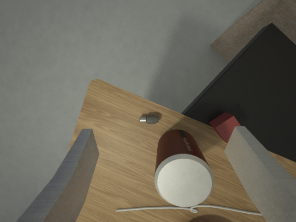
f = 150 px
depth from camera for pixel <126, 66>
100.3 cm

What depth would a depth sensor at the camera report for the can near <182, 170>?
18.1 cm

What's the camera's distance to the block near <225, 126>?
24.2 cm

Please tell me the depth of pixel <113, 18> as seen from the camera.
95.8 cm

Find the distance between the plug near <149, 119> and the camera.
27.1 cm

